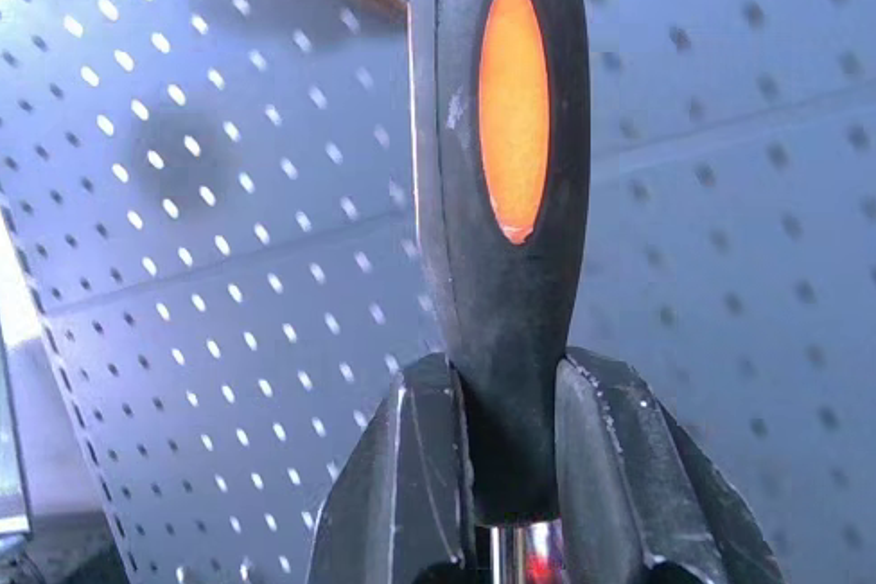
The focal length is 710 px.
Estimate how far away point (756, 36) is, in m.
0.245
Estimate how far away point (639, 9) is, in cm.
25.5
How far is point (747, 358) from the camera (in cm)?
27.9
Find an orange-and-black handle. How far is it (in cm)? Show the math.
Pixel: (501, 87)
Opposite edges: (417, 202), (586, 202)
Span in the image = 586 - 417 = 169 px
True span ≈ 2.3 cm
Depth = focal length * true span / span in the image = 710 * 2.3 / 169 = 9.7 cm
